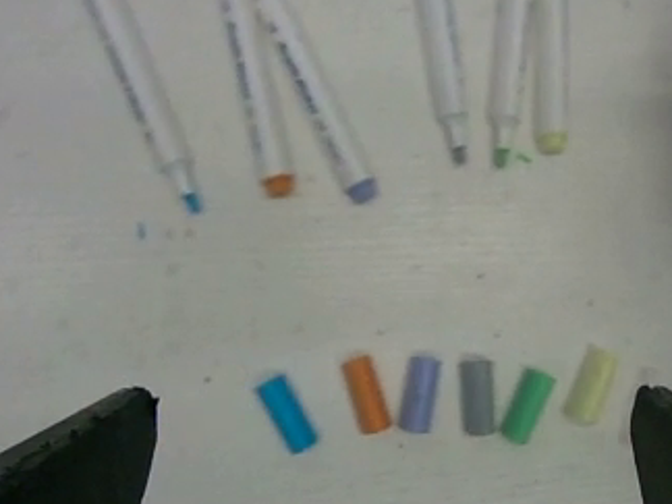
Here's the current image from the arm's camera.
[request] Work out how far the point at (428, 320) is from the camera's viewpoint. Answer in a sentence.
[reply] The point at (428, 320) appears at a camera distance of 33.5 cm.
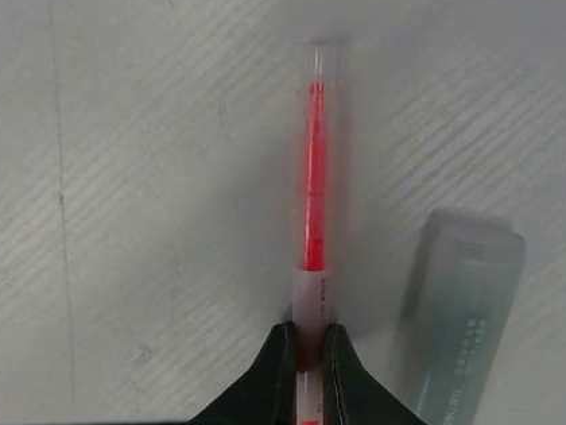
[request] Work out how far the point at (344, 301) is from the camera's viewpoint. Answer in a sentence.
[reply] The point at (344, 301) appears at a camera distance of 14.4 cm.
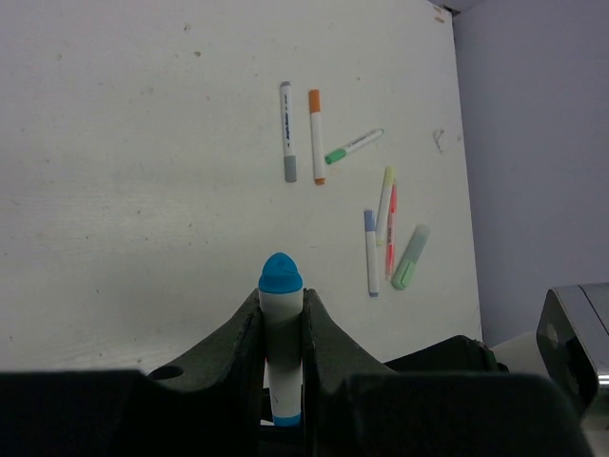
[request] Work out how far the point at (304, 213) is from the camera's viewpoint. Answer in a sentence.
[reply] The point at (304, 213) appears at a camera distance of 46.4 cm.
